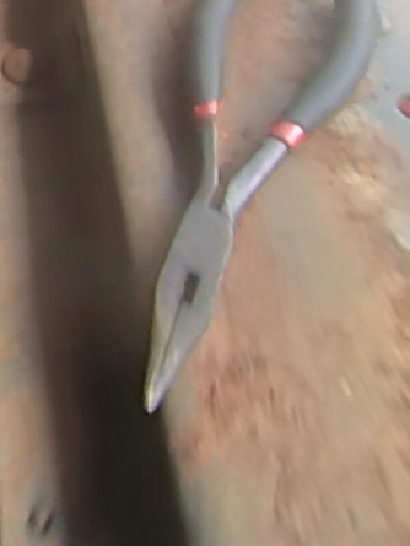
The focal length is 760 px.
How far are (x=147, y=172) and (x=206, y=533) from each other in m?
0.078

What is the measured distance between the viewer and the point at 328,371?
165 millimetres

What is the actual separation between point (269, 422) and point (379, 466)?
0.022m

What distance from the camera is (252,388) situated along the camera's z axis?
0.162 meters

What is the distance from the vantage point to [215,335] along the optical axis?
165 mm

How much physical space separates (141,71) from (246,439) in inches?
3.66

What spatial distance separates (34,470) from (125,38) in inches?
4.26

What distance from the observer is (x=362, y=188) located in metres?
0.182

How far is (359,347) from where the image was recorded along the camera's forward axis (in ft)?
0.549

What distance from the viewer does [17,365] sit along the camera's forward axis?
190mm

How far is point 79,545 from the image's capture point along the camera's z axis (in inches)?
6.89

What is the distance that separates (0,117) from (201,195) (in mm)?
78

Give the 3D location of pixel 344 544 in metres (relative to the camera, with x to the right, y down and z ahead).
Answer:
(0.025, 0.049, 0.153)

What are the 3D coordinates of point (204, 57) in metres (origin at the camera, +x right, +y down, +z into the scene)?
(0.000, -0.054, 0.185)

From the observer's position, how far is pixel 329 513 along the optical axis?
15.5 centimetres

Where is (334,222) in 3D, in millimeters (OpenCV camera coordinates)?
(30, -12, 178)

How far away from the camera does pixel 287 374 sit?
0.164 metres

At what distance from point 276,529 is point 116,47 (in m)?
0.119
